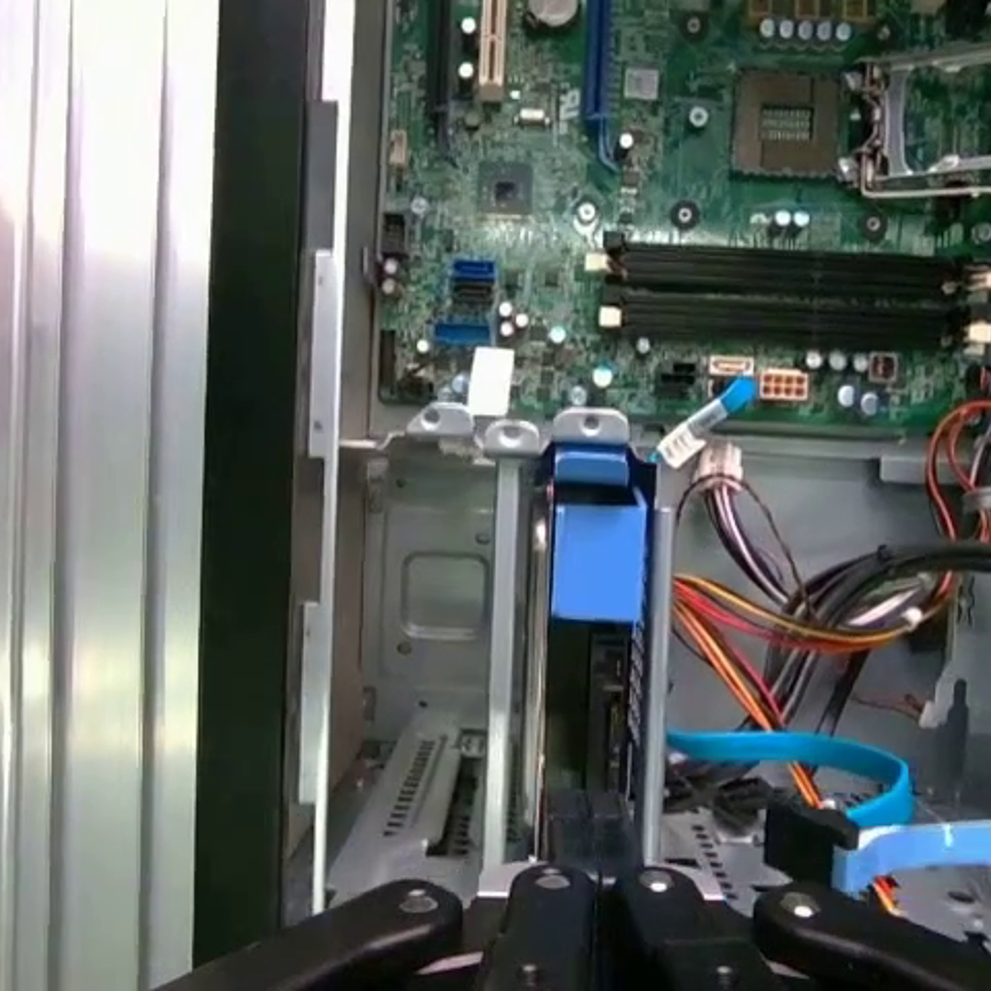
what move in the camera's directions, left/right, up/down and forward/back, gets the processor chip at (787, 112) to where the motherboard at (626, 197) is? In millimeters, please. left: 63 / down: 33 / forward: 2
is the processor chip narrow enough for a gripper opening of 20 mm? no
